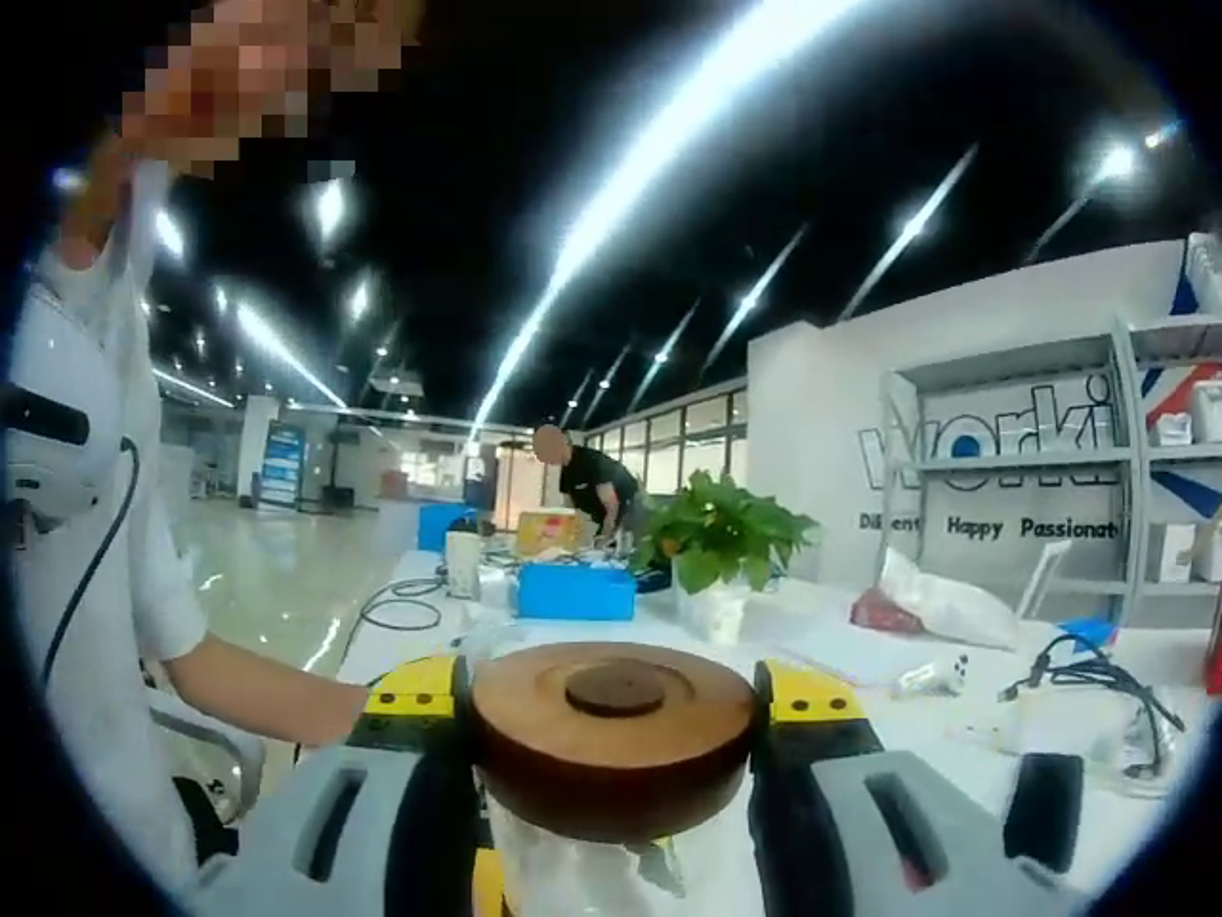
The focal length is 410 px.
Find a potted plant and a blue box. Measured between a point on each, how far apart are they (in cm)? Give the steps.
Potted plant: at (722, 535), depth ≈ 74.8 cm
Blue box: at (554, 591), depth ≈ 71.7 cm
Gap in the image plane ≈ 32.8 cm
Depth gap = 74.8 - 71.7 = 3.1 cm
Total distance = √(gap in the image plane² + depth gap²) = √(32.8² + 3.1²) = 32.9 cm
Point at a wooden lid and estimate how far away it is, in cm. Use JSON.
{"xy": [613, 740], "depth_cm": 6.7}
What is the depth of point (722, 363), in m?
4.65
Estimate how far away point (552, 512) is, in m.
1.46
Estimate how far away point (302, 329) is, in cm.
361.5
